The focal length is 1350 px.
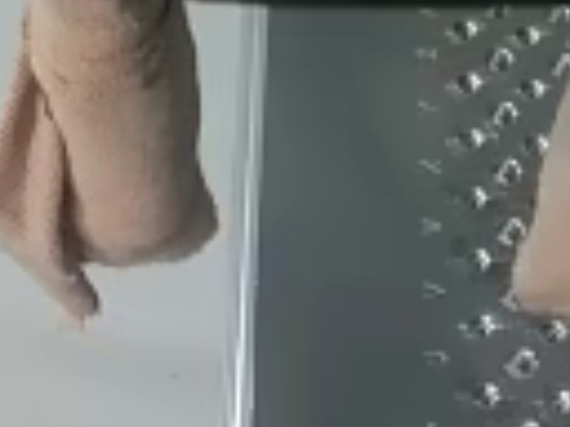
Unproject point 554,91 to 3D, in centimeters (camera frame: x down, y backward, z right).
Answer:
(-3.8, -41.2, 8.3)

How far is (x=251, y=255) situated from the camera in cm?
37.2

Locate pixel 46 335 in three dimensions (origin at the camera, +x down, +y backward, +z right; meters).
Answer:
(0.032, -0.355, -0.062)

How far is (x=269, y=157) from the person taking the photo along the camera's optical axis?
0.387 meters

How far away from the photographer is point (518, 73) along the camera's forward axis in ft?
1.355

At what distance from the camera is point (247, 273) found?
370mm

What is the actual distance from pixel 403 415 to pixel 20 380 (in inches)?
3.89

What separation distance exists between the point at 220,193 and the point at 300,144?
0.092 feet

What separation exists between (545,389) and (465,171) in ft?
0.224

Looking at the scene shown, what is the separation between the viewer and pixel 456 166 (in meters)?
0.394

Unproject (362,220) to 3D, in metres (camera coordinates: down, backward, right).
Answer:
(0.002, -0.381, 0.022)

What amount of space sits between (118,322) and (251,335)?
3.5 cm

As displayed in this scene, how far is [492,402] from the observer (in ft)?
1.188

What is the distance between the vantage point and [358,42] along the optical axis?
0.410 metres

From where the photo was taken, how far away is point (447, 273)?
377 mm

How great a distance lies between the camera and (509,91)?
409 mm
